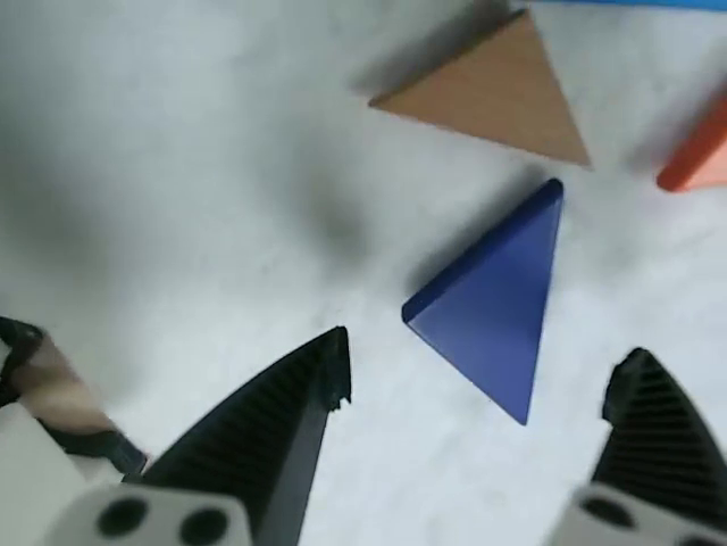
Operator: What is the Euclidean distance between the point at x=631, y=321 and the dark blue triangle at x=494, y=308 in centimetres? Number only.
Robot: 3.9
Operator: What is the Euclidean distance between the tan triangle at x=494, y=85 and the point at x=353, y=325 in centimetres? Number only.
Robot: 7.0
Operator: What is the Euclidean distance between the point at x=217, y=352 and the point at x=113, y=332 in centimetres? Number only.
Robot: 2.9
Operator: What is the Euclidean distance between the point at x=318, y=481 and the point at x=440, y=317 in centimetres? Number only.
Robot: 7.5
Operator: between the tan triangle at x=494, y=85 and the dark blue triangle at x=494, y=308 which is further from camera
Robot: dark blue triangle
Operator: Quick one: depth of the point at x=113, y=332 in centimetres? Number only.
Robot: 14.3
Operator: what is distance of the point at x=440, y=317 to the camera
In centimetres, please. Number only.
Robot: 13.1
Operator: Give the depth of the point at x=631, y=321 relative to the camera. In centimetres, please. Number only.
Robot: 13.7
